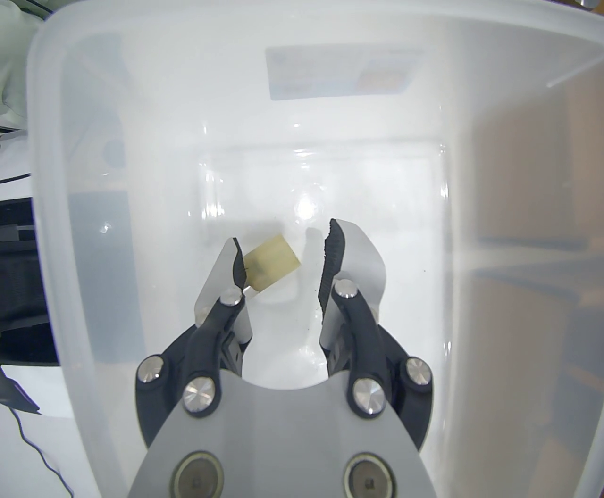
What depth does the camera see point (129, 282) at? Its depth is about 0.156 m.
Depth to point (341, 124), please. That's 0.149 m.
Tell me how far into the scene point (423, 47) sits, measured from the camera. Around 0.150 m.
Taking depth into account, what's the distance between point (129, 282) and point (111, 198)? Approximately 0.060 m.
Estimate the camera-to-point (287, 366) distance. Depth: 0.160 m.
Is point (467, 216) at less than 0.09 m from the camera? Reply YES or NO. NO
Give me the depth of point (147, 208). Around 0.152 m.
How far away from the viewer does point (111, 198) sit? Roughly 0.152 m.
